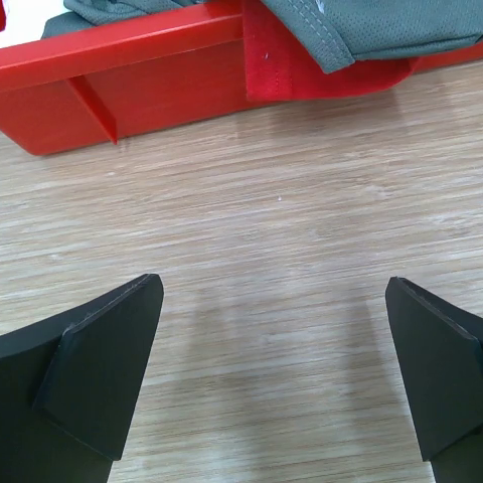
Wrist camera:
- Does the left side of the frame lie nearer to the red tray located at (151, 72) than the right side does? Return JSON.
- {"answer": "yes"}
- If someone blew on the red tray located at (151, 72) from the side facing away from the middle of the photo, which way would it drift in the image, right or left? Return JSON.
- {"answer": "right"}
